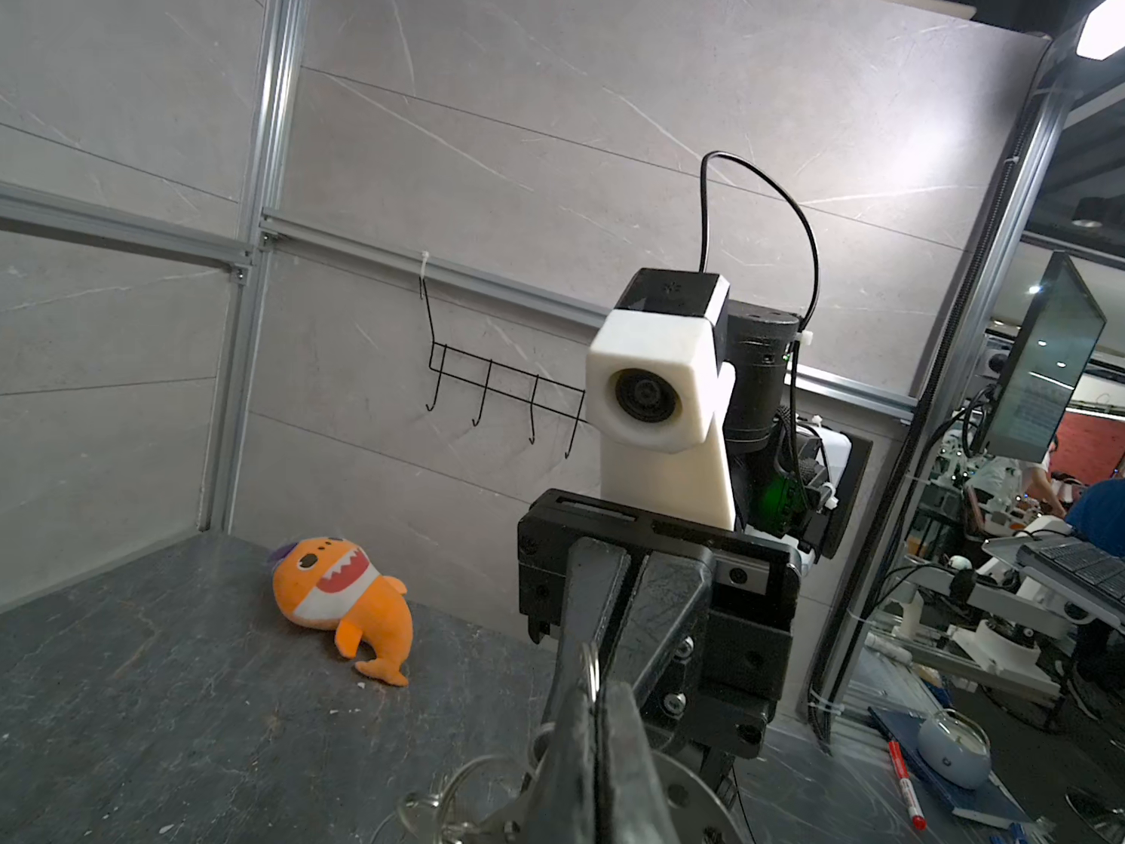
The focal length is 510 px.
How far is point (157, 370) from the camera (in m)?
0.699
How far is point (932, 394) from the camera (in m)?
0.684
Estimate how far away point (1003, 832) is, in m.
0.660
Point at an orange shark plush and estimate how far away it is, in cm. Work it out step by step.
Position in the image: (330, 589)
Edges: (278, 549), (410, 647)
Apparent size = sqrt((410 - 278)**2 + (647 - 549)**2) = 164 px
Real size ~ 21.3 cm
Distance = focal length * real size / apparent size = 510 * 21.3 / 164 = 66.2 cm
